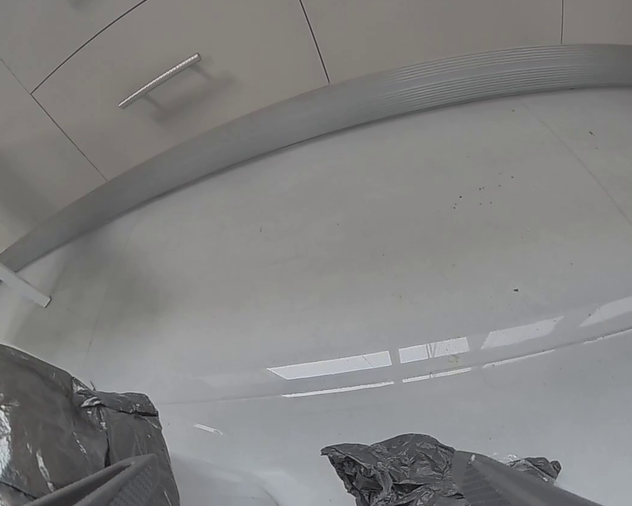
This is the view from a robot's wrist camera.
The z-distance from the camera to the point at (x=25, y=276) is 732 mm.
The image puts the point at (x=375, y=440) at a depth of 239 mm.
From the point at (x=260, y=338) to the point at (x=156, y=77) it is 397 mm.
Of the point at (x=156, y=77) and the point at (x=260, y=338), the more remote from the camera is the point at (x=156, y=77).
